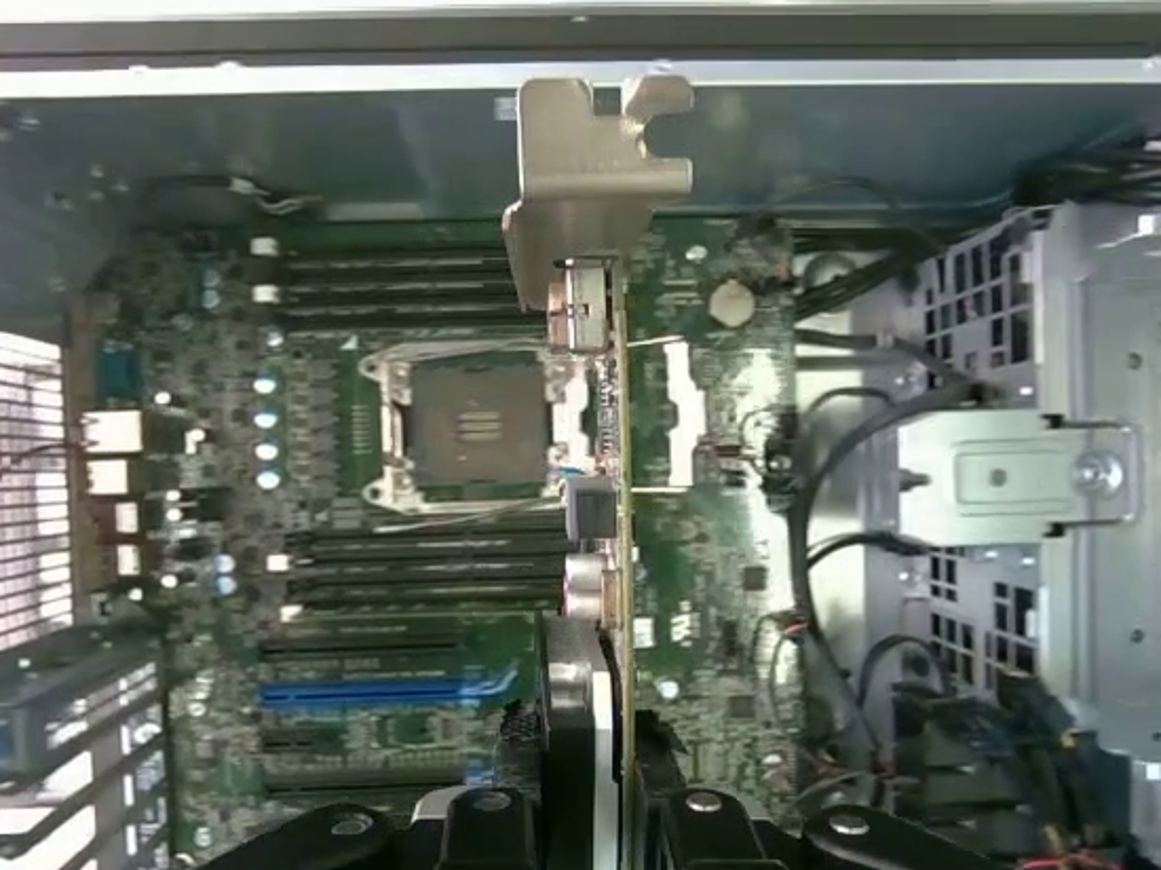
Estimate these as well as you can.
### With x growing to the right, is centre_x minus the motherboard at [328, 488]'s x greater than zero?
Yes

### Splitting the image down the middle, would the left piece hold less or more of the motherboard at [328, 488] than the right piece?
More

